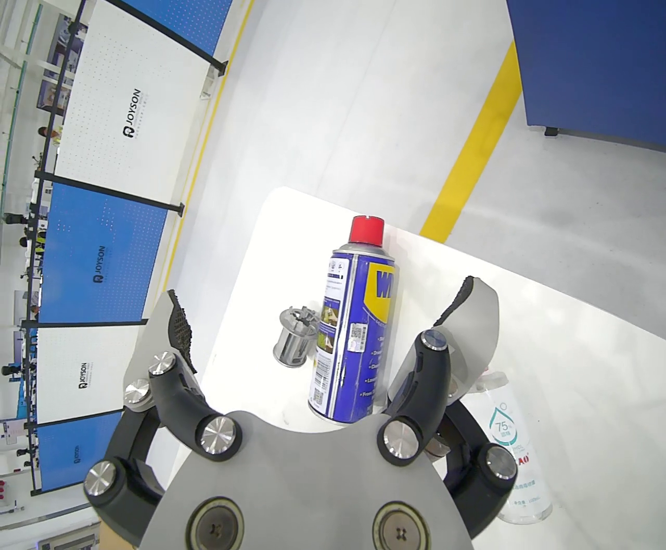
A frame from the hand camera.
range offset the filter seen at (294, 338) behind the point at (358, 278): 72 mm
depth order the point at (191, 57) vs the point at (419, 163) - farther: the point at (191, 57)
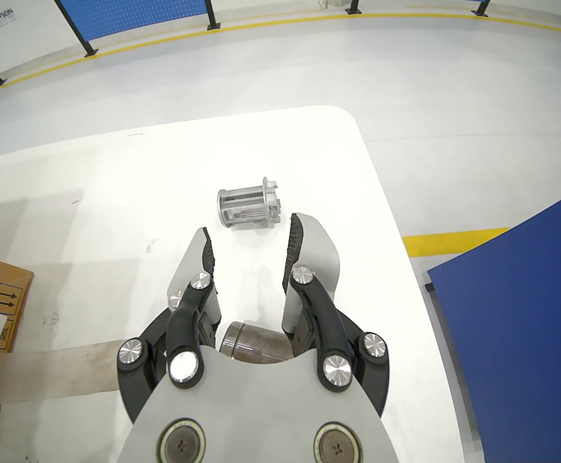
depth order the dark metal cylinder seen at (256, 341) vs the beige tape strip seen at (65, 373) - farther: the beige tape strip
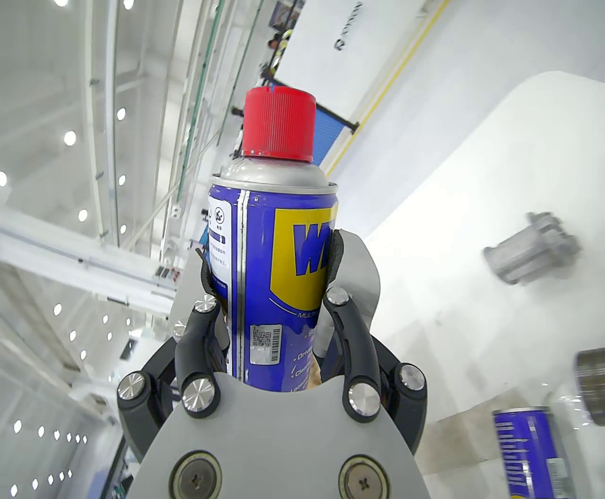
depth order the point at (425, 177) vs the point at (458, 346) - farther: the point at (425, 177)
